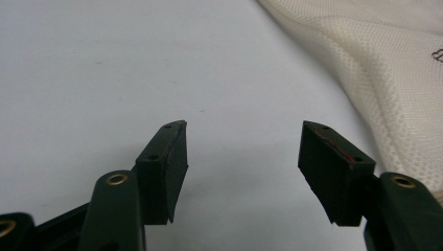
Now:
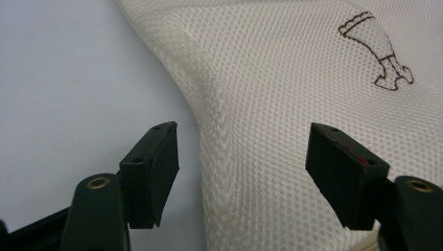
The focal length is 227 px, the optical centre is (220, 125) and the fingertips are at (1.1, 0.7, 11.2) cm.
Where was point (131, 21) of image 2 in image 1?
[289, 20]
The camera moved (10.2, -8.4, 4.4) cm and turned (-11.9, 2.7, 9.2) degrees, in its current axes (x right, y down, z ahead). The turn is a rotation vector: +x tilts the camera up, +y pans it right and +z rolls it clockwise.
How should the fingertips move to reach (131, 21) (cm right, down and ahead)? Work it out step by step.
In image 1: (289, 20)
Lens distortion: small
Without the rotation = (289, 20) rotated by (11.9, -2.7, -9.2) degrees = (262, -53)
Shift in x = 262 - 131 = 131 px
Pixels from centre = 262 - 220 = 42 px
Depth = (focal length · move right - pixels from centre · move ahead) / shift = (227 · 10.2 - 42 · 4.4) / 131 = (2315.4 - 184.8) / 131 = 2130.6 / 131 = 16.3 cm
Right of the camera = (x - centre x) · depth / focal length = (131 - 220) · 16.3 / 227 = -6.4 cm
Down from the camera = (y - centre y) · depth / focal length = (21 - 125) · 16.3 / 227 = -7.5 cm
Offset = (right, down, depth) - fingertips = (-6.4, -7.5, 16.3) - (1.1, 0.7, 11.2) = (-7.5, -8.2, 5.1) cm
Between the fingers? no
